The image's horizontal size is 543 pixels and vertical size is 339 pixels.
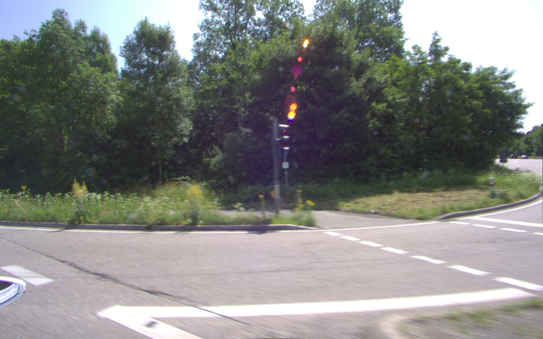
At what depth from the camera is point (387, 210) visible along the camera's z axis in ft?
35.8

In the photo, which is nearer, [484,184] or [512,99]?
[484,184]

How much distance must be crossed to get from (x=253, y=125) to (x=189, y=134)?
14.2 feet

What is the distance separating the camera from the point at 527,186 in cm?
1341

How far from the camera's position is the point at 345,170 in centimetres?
1726

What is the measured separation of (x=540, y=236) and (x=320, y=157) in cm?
1120

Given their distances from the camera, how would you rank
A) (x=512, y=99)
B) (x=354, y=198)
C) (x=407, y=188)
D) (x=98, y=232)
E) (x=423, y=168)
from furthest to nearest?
1. (x=512, y=99)
2. (x=423, y=168)
3. (x=407, y=188)
4. (x=354, y=198)
5. (x=98, y=232)

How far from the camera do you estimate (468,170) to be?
2130 cm

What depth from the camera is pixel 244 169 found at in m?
16.9

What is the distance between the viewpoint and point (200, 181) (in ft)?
64.7

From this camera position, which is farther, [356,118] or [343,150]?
[356,118]

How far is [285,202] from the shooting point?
14048mm

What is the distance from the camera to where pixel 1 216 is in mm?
9399

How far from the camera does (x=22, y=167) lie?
2120cm

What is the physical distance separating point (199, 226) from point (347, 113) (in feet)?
35.4

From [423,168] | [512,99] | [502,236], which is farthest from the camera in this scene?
[512,99]

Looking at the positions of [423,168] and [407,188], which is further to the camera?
[423,168]

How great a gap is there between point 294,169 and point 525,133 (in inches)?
815

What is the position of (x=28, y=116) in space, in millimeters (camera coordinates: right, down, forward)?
(-18517, -4281, 21103)

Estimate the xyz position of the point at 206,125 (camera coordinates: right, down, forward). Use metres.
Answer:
(-6.40, -4.60, 27.23)

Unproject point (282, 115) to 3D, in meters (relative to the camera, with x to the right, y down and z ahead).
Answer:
(0.71, -3.80, 18.71)

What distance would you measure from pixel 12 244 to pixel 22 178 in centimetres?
1974

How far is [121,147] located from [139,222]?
36.5ft
